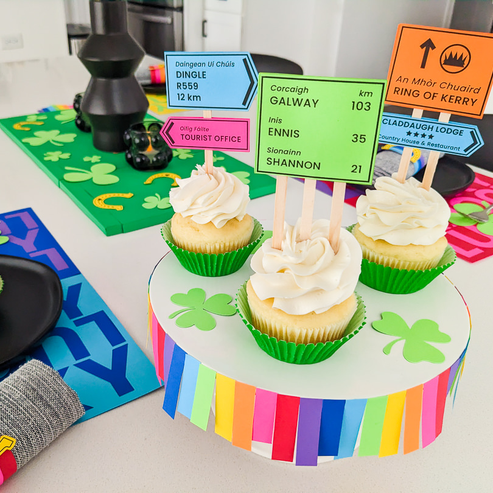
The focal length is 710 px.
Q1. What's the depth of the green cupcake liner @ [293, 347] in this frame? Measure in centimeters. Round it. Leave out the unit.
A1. 39

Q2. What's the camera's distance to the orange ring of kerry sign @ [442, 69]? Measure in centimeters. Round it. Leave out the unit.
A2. 44

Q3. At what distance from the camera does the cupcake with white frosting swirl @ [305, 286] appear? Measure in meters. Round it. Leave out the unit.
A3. 0.40

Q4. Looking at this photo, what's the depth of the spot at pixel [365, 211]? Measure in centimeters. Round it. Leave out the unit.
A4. 47

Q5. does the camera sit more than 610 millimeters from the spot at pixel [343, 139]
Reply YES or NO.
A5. NO

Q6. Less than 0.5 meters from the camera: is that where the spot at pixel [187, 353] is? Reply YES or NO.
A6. YES

